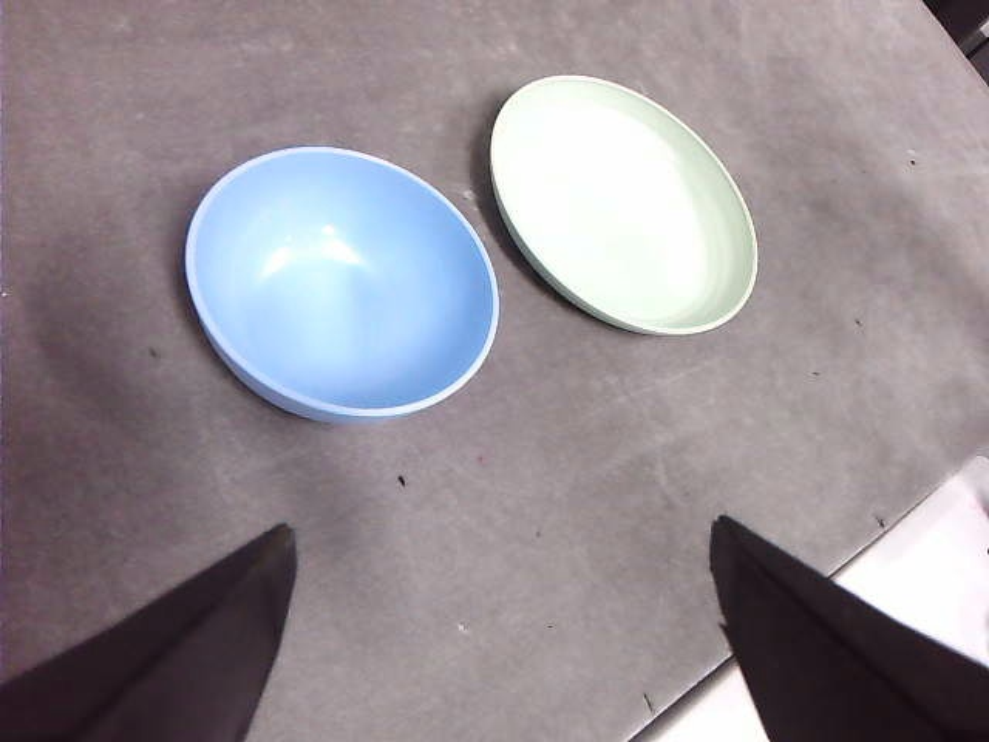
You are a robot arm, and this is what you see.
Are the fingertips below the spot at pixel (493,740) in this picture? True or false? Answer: False.
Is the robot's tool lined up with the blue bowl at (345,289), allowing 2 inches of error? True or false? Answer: False.
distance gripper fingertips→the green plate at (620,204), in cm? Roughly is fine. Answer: 39 centimetres.
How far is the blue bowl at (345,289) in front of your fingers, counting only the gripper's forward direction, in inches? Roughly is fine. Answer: 10 inches.
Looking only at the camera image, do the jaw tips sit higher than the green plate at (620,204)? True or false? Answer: False.
